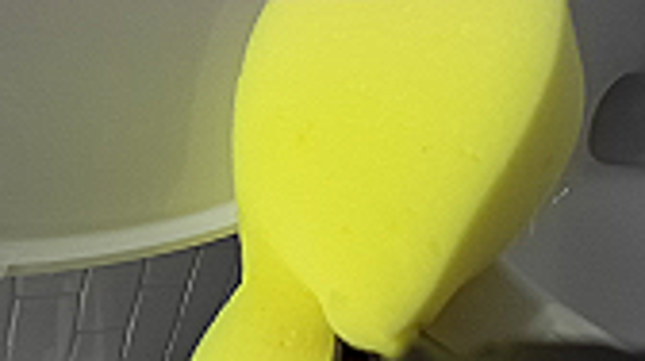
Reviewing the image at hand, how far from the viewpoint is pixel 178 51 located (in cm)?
17.0

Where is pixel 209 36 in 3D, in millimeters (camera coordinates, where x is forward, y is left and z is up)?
(174, 54, 77)

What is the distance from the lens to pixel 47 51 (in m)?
0.15

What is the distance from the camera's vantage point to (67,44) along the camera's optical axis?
148 mm

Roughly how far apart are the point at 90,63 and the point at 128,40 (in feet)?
0.07

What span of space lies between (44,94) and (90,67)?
23 mm

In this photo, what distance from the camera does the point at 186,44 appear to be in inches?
6.69

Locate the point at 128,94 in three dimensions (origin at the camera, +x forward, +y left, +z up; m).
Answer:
(0.167, 0.092, 0.045)

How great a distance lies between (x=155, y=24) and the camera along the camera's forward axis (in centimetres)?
16.2

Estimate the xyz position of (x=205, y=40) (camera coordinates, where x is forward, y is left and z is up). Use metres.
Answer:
(0.174, 0.056, 0.074)

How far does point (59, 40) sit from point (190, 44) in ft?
0.18

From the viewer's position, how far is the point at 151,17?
6.34 inches

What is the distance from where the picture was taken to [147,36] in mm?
162

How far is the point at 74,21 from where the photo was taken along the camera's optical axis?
14.7cm

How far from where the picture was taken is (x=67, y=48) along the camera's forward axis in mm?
149
